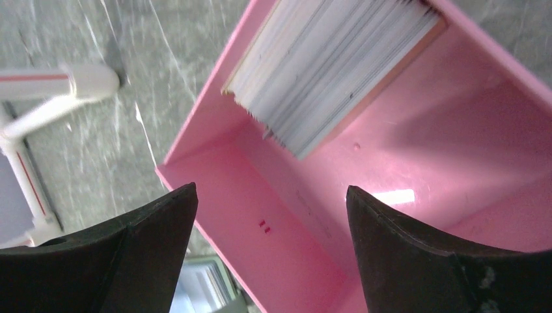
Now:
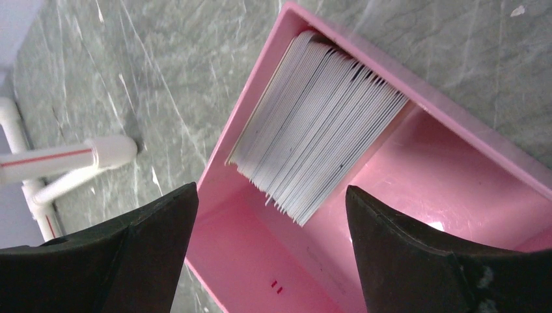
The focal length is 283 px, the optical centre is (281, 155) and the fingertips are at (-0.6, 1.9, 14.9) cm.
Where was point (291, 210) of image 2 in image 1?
[291, 143]
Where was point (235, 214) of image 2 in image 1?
[227, 154]
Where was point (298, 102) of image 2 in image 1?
[312, 20]
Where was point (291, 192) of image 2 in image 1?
[293, 122]
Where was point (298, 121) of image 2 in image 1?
[309, 44]
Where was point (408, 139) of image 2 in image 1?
[429, 72]
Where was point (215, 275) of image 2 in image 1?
[204, 210]
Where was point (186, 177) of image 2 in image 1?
[173, 114]
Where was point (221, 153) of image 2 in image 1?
[218, 81]
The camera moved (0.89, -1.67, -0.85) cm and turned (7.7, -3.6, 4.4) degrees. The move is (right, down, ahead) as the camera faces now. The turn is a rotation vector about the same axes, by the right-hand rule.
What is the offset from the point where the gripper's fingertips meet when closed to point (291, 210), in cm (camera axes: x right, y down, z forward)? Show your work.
Same point in image 1: (291, 143)
Lens distortion: small
Corrected for the turn = (291, 143) rotated by (-7.7, 3.6, -4.4) degrees = (309, 180)
Parallax in y = 180 − 210 = -30 px
Pixels from centre = 180 − 155 = 25 px
Depth = (focal length × move down − pixels from centre × move ahead) / parallax = (283 × (-1.67) − 25 × (-0.85)) / (-30) = (-472.61 − (-21.25)) / (-30) = -451.36 / (-30) = 15.0 cm
Right of the camera = (x − centre x) × depth / focal length = (291 − 281) × 15.0 / 283 = 0.5 cm
Down from the camera = (y − centre y) × depth / focal length = (210 − 155) × 15.0 / 283 = 2.9 cm
From the fingertips = (right, down, depth) − fingertips = (0.5, 2.9, 15.0) − (-0.6, 1.9, 14.9) = (1.1, 1.0, 0.1) cm
If I closed now, would that point be between the fingertips? yes
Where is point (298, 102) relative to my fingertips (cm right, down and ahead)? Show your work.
Same point in image 1: (312, 20)
Lens distortion: small
Corrected for the turn = (312, 20) rotated by (-7.7, 3.6, -4.4) degrees = (319, 61)
Parallax in y = 61 − 102 = -41 px
Pixels from centre = 61 − 155 = -94 px
Depth = (focal length × move down − pixels from centre × move ahead) / parallax = (283 × (-1.67) − (-94) × (-0.85)) / (-41) = (-472.61 − 79.9) / (-41) = -552.51 / (-41) = 13.5 cm
Right of the camera = (x − centre x) × depth / focal length = (298 − 281) × 13.5 / 283 = 0.8 cm
Down from the camera = (y − centre y) × depth / focal length = (102 − 155) × 13.5 / 283 = -2.5 cm
From the fingertips = (right, down, depth) − fingertips = (0.8, -2.5, 13.5) − (-0.6, 1.9, 14.9) = (1.4, -4.4, -1.4) cm
If I closed now, would that point be between the fingertips? no
